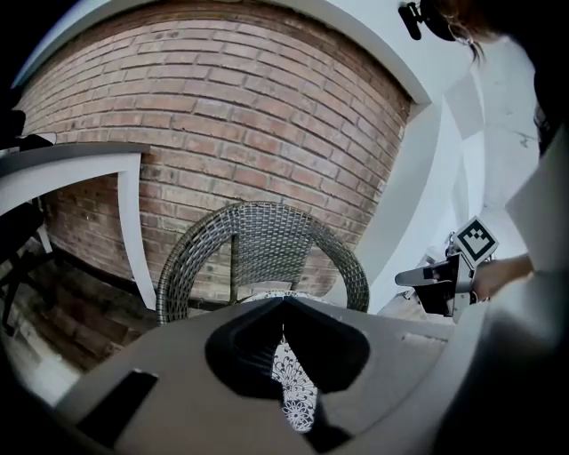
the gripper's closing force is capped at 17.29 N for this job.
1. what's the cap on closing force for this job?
the closing force is capped at 17.29 N.
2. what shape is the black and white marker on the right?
it's a square, tilted a bit in the view.
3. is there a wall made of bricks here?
yes, there is
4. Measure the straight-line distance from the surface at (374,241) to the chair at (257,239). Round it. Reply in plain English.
Straight-line distance, the surface at (374,241) to the chair at (257,239): 56 cm.
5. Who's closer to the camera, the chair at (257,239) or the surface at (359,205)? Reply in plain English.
In this photo, of the chair at (257,239) and the surface at (359,205), the one closer to the camera is the chair at (257,239).
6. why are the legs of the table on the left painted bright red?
they aren't red, the table's legs are white.
